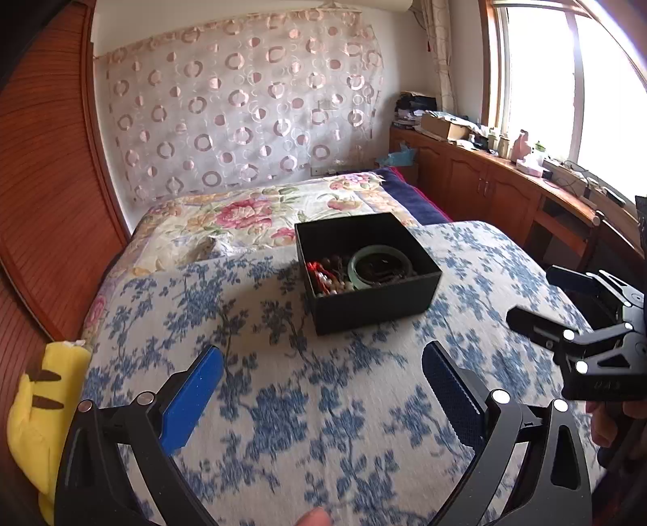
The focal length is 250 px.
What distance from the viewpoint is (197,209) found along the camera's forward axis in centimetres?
114.3

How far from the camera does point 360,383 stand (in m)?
0.20

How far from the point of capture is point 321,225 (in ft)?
0.99

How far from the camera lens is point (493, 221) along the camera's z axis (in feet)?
3.96

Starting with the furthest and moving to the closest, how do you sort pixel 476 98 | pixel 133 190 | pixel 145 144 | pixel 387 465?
pixel 133 190 → pixel 145 144 → pixel 476 98 → pixel 387 465

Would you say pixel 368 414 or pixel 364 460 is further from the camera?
pixel 368 414

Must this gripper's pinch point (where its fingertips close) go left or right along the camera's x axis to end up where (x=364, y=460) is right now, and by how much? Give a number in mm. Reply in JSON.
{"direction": "right", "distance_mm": 32}

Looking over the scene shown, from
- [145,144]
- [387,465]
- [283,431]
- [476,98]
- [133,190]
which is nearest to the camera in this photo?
[387,465]

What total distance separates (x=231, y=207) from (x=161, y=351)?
1.05 meters

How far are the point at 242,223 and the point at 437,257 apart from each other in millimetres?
881

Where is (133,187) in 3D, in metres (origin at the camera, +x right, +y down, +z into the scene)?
(-1.618, -0.746, 1.570)

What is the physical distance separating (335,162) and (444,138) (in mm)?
951

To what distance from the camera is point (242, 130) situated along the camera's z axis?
1638mm

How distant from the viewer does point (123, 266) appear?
2.367 feet

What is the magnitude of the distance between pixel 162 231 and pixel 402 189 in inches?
47.92

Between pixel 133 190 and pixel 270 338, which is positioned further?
pixel 133 190

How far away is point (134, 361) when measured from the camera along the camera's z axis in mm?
209

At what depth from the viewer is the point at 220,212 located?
111.8cm

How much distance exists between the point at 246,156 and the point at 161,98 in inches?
36.08

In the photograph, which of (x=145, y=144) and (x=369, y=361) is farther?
(x=145, y=144)

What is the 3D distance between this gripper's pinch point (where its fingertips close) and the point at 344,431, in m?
0.10

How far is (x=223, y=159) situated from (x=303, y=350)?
77.60 inches

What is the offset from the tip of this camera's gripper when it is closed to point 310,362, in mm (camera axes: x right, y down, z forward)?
(-12, 45, 89)

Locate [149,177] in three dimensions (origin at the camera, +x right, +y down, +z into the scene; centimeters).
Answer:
(-144.6, -81.7, 157.9)

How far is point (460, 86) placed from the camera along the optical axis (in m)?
1.38

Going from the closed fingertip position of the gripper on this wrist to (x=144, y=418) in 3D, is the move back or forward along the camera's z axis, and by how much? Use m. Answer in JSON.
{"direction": "back", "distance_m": 0.079}

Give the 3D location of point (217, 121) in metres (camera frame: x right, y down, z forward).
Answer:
(-0.814, -1.182, 1.529)
